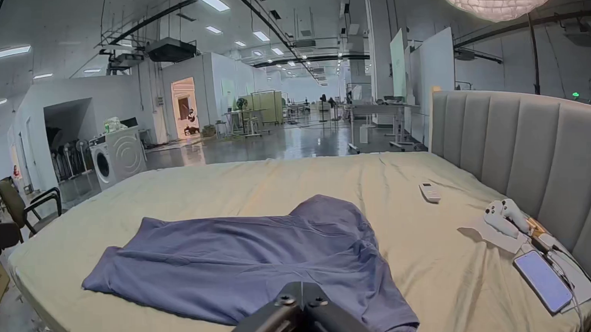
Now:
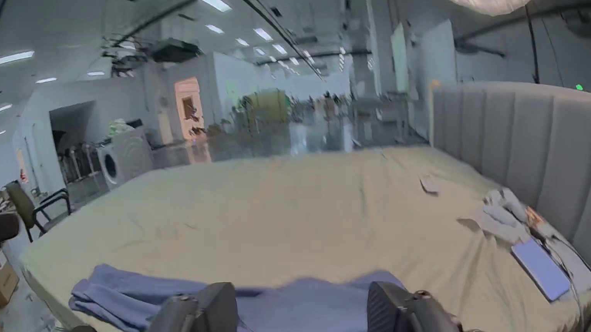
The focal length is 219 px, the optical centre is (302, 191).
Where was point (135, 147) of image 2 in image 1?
[128, 146]
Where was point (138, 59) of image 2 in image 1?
[136, 58]
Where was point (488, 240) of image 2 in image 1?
[491, 251]
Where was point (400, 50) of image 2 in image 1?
[399, 55]
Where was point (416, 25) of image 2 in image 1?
[415, 31]
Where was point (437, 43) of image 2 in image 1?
[436, 49]
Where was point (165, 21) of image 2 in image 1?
[164, 20]
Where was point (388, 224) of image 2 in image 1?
[389, 233]
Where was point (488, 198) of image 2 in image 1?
[490, 207]
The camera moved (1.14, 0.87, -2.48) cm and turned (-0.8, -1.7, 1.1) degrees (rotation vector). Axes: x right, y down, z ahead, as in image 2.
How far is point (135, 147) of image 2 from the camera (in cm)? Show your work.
Match in image 1: (128, 146)
Lens distortion: too large to triangulate
Depth ≈ 233.3 cm
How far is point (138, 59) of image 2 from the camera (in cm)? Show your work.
Match in image 1: (136, 58)
Lens distortion: too large to triangulate
Depth ≈ 506.6 cm
